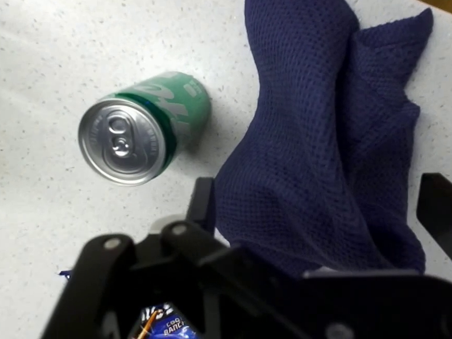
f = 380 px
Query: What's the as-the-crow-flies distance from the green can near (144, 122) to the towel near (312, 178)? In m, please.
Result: 0.120
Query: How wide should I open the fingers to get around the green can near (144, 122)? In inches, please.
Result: 2.0
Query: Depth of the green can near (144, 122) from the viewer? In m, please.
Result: 0.216
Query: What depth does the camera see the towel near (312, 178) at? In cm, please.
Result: 26.4
